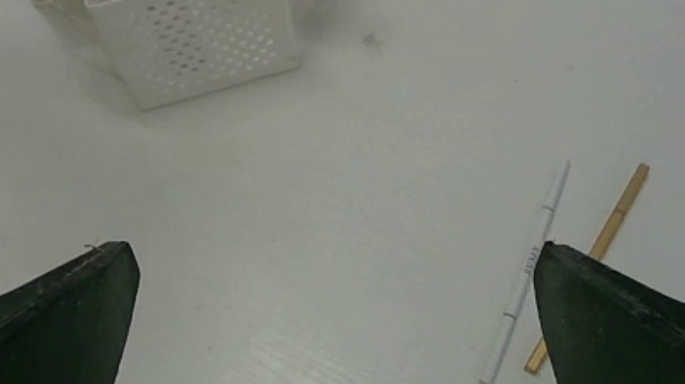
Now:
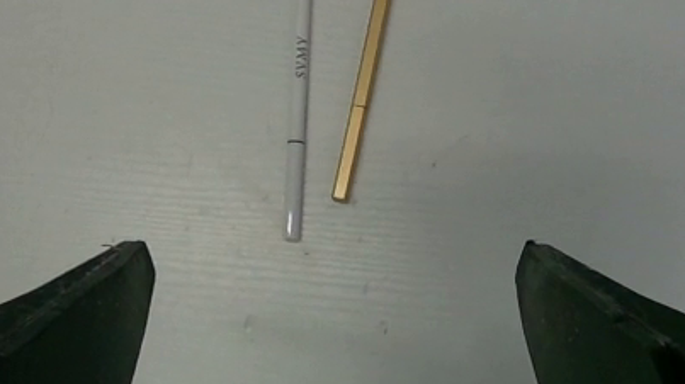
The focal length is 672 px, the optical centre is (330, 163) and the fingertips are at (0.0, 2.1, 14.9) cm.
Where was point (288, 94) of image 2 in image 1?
[513, 281]
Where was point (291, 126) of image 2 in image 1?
[509, 304]
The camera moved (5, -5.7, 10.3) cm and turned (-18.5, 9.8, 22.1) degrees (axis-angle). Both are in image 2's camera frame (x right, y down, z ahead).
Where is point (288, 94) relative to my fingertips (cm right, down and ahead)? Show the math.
Match in image 1: (513, 281)
Lens distortion: small
Without the rotation = (513, 281) rotated by (18.5, -9.8, -22.1) degrees = (386, 12)
Parallax in x = 386 - 288 = 98 px
Pixels from centre = 386 - 330 = 56 px
Depth = (focal length * move right - pixels from centre * move ahead) / parallax = (672 * 5 - 56 * 10.3) / 98 = (3360 - 576.8) / 98 = 2783.2 / 98 = 28.4 cm
Right of the camera = (x - centre x) * depth / focal length = (288 - 330) * 28.4 / 672 = -1.8 cm
Down from the camera = (y - centre y) * depth / focal length = (94 - 163) * 28.4 / 672 = -2.9 cm
From the fingertips = (right, down, depth) - fingertips = (-1.8, -2.9, 28.4) - (0.0, 2.1, 14.9) = (-1.8, -5.0, 13.5) cm
If I closed now, would that point be between the fingertips? no
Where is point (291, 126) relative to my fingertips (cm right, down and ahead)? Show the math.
Match in image 1: (509, 304)
Lens distortion: small
Without the rotation = (509, 304) rotated by (18.5, -9.8, -22.1) degrees = (389, 35)
Parallax in x = 389 - 291 = 98 px
Pixels from centre = 389 - 330 = 59 px
Depth = (focal length * move right - pixels from centre * move ahead) / parallax = (672 * 5 - 59 * 10.3) / 98 = (3360 - 607.7) / 98 = 2752.3 / 98 = 28.1 cm
Right of the camera = (x - centre x) * depth / focal length = (291 - 330) * 28.1 / 672 = -1.6 cm
Down from the camera = (y - centre y) * depth / focal length = (126 - 163) * 28.1 / 672 = -1.5 cm
From the fingertips = (right, down, depth) - fingertips = (-1.6, -1.5, 28.1) - (0.0, 2.1, 14.9) = (-1.6, -3.6, 13.2) cm
If I closed now, would that point be between the fingertips? no
